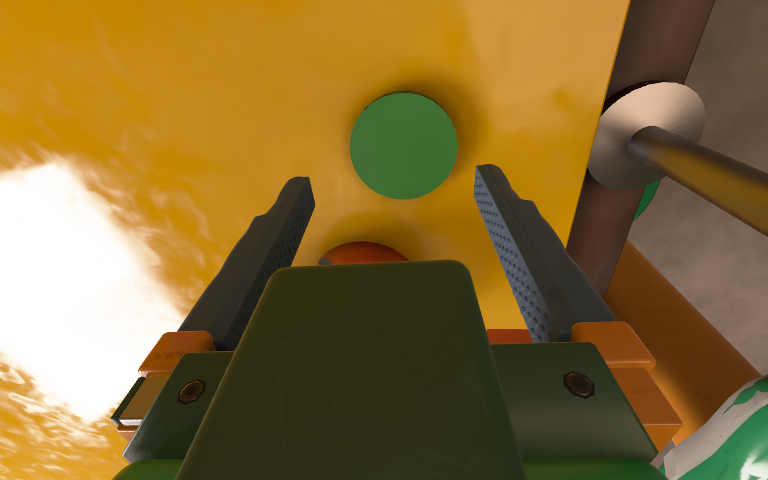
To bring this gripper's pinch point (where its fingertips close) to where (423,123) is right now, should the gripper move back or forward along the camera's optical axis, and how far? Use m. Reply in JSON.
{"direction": "forward", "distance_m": 0.039}

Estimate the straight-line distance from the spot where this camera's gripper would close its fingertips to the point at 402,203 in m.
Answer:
0.08

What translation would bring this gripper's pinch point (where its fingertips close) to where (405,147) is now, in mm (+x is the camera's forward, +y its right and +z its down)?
(48, 10, -33)

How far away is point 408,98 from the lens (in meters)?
0.20

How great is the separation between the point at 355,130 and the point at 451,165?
0.07 m

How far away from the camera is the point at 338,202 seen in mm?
252

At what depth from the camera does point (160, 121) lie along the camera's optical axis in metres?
0.23

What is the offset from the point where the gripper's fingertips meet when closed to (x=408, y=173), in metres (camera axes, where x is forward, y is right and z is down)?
(0.058, 0.012, -0.018)

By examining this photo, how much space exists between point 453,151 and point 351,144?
6.6 cm

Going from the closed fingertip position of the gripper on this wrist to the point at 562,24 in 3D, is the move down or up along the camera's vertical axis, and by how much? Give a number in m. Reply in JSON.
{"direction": "up", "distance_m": 0.091}

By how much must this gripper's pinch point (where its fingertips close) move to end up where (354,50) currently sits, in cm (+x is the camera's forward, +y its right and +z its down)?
(2.9, -2.1, -8.5)

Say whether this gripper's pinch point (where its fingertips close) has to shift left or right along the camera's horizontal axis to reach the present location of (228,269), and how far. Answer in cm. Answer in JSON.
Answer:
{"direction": "left", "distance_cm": 5.4}

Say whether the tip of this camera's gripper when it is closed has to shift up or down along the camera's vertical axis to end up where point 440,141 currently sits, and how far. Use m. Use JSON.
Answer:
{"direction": "up", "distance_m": 0.036}

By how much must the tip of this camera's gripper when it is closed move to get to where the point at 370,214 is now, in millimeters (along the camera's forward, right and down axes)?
(89, -14, 7)

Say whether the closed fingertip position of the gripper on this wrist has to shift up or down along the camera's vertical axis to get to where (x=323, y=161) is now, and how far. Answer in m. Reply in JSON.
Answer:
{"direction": "up", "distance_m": 0.028}

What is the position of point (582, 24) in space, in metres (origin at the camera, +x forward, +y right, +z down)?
(0.181, 0.108, -0.117)

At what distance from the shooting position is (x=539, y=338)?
0.290 feet

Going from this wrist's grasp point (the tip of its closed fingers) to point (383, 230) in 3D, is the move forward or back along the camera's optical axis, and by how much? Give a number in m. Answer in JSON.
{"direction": "forward", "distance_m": 0.096}

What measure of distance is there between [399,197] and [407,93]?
0.07m

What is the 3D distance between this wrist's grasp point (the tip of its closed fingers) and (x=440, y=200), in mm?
86
